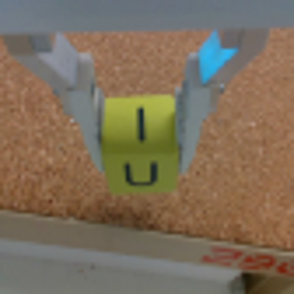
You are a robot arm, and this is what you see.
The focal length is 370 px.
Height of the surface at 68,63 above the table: 11.6 centimetres
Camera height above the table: 21.0 centimetres
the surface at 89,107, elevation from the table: 9.6 centimetres
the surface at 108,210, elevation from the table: 0.0 centimetres
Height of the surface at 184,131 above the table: 8.8 centimetres
